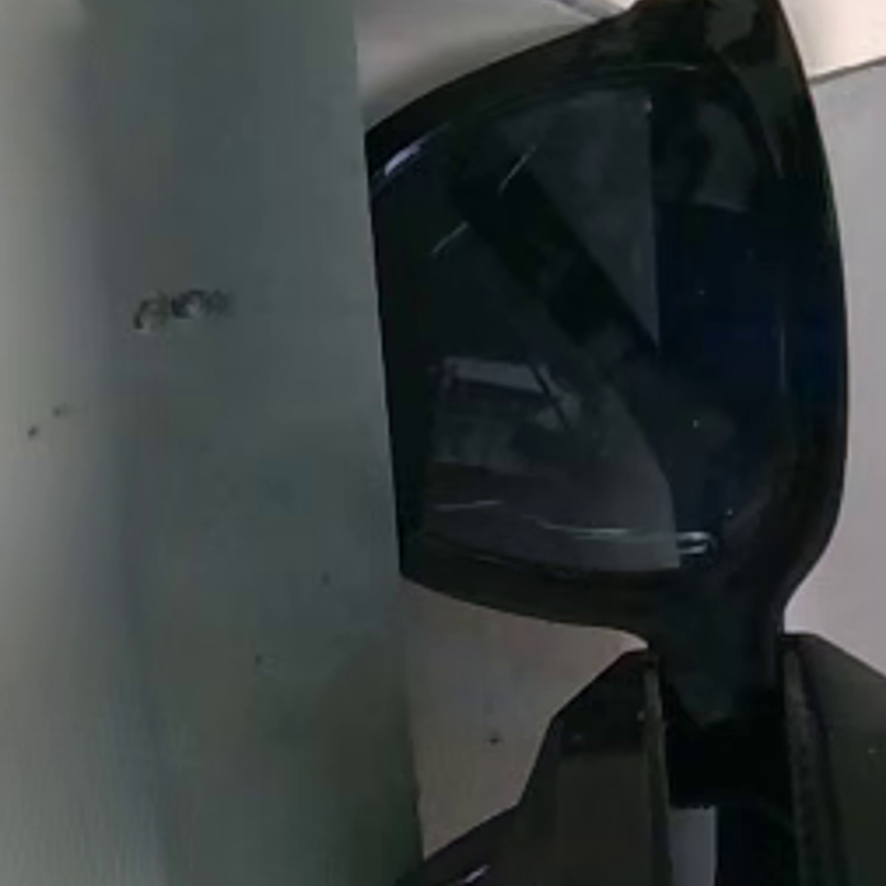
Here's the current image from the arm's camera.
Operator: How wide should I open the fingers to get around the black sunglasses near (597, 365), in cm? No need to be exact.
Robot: Around 4 cm.
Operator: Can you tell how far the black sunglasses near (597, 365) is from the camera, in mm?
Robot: Around 129 mm.
